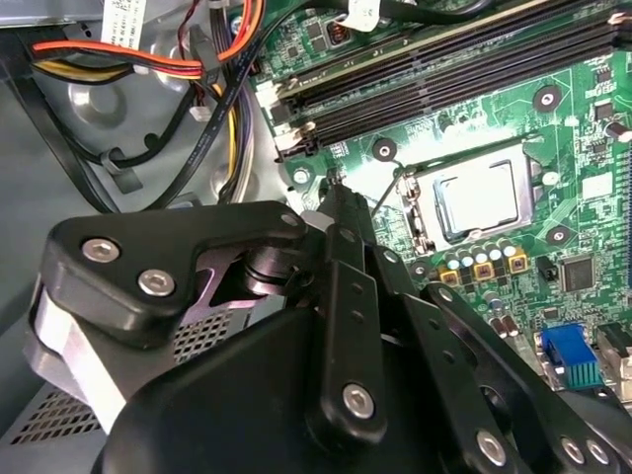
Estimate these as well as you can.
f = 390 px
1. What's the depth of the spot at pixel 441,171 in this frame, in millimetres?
approx. 191 millimetres
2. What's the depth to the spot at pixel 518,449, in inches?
approx. 3.3 inches
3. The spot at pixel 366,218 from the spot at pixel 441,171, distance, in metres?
approx. 0.066 metres
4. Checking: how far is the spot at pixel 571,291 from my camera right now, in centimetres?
approx. 22.8 centimetres
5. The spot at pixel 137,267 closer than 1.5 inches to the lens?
nope
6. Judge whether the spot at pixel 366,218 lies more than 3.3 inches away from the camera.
yep
